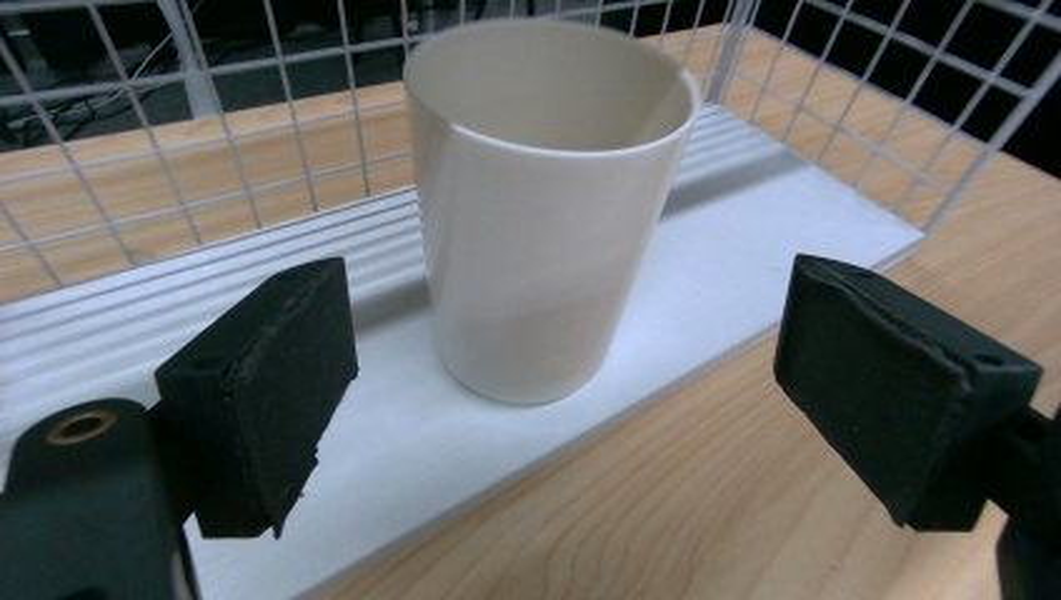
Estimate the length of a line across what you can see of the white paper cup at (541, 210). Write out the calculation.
Physical size: about 6.3 cm
Endpoints: (415, 166), (644, 247)
Apparent size = sqrt((644 - 415)^2 + (247 - 166)^2) = 243 px
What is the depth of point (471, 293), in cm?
15.3
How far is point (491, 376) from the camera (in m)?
0.18
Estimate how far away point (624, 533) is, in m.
0.18
